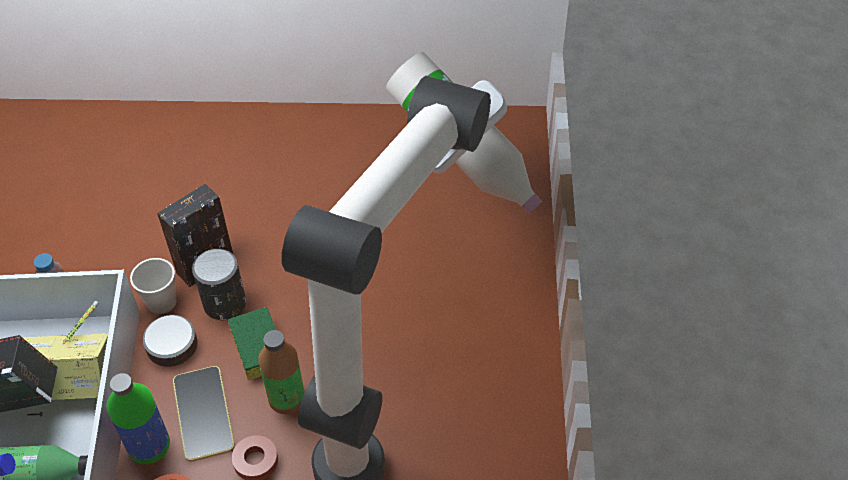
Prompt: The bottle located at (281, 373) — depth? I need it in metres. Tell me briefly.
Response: That's 1.59 m.

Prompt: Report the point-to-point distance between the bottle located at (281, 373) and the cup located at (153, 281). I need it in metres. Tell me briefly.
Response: That's roughly 0.36 m.

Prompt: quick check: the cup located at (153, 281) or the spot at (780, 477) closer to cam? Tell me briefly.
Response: The nearer one is the cup located at (153, 281).

